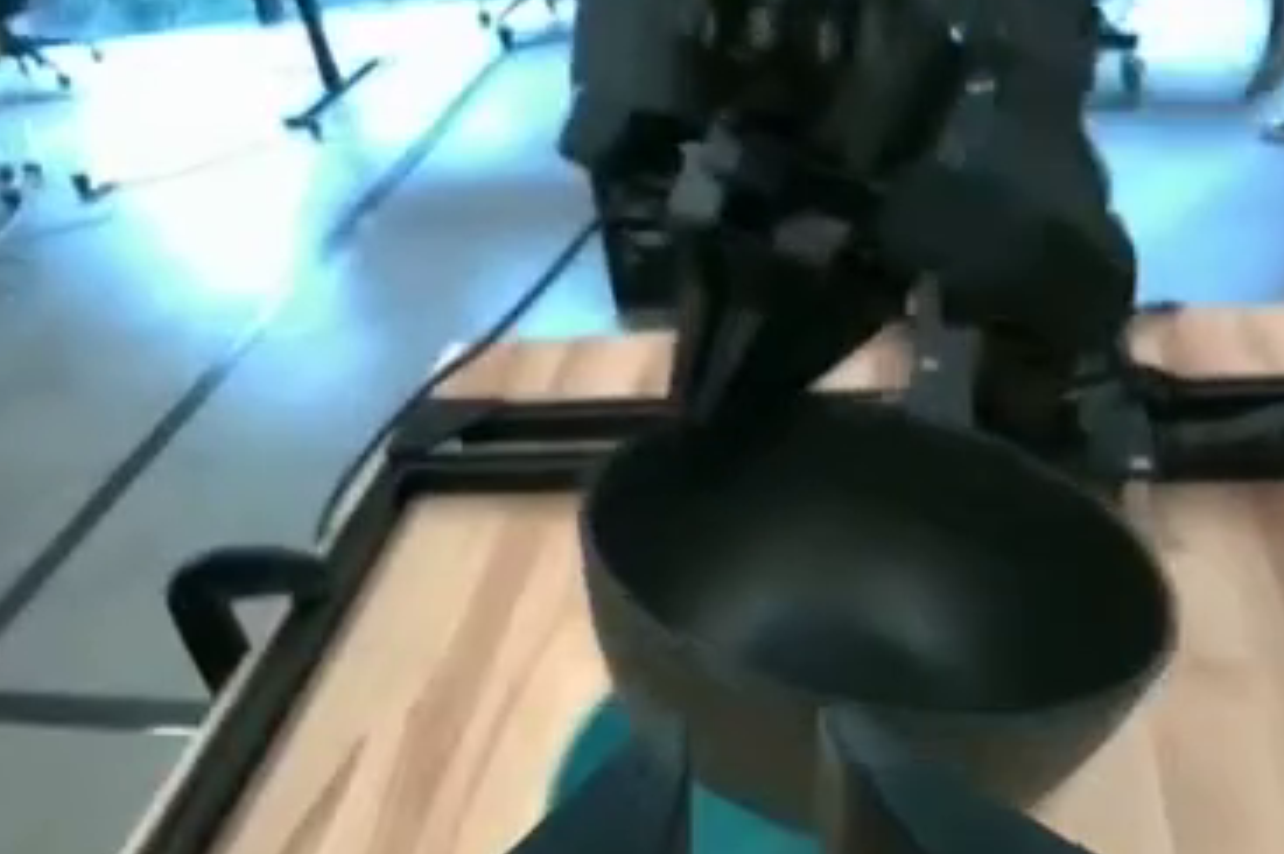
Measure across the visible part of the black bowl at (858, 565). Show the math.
Real size ~ 14.6 cm
Edge pixels: (598, 632), (1162, 578)
Apparent size = sqrt((1162 - 598)**2 + (632 - 578)**2) = 567 px
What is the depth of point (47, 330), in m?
3.187
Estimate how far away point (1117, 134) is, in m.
3.069
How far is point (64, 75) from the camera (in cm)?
507.2
